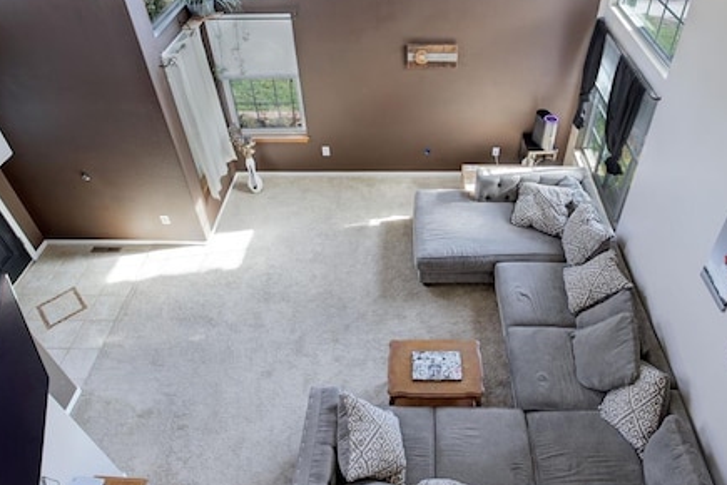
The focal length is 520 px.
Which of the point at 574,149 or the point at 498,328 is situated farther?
the point at 574,149

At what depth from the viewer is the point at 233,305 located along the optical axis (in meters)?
4.78

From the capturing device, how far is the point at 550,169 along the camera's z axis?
489 centimetres

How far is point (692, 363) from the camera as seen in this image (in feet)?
10.1

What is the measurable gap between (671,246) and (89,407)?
4305 mm

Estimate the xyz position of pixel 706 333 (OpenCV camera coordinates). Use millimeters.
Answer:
(1980, 523, 2928)

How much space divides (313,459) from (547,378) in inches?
63.1

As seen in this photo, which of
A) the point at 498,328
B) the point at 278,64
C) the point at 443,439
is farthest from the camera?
the point at 278,64

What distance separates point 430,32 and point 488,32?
1.84 feet

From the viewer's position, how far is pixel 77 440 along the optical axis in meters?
3.27

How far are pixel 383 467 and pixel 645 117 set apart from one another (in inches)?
122

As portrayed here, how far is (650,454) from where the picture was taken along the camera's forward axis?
116 inches

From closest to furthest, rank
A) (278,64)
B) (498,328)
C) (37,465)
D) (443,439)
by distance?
1. (37,465)
2. (443,439)
3. (498,328)
4. (278,64)

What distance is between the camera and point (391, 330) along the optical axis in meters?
4.46

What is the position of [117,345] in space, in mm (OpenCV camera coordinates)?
(-1999, 824, 4549)

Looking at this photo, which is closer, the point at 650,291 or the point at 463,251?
the point at 650,291

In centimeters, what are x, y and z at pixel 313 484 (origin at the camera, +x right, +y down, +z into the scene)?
(-25, 126, 291)

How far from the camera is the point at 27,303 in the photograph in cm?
498

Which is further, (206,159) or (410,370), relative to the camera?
(206,159)

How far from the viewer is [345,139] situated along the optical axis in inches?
228

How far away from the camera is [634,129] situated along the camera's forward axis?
402 cm

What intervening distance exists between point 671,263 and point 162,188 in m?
4.24

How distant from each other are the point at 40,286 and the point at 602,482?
4.91 meters
